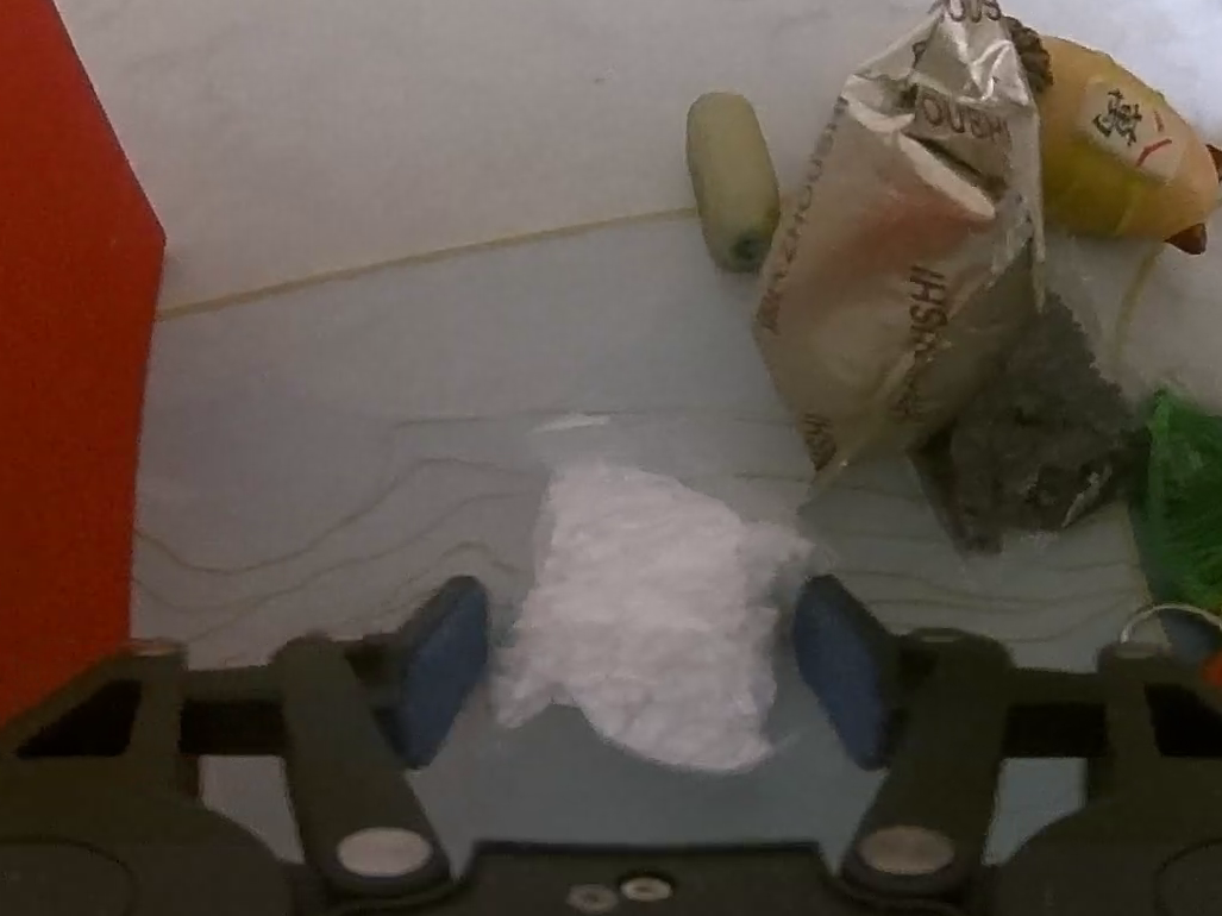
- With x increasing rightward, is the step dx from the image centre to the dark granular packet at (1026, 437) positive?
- Yes
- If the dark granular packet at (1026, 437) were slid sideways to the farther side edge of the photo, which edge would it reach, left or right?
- Left
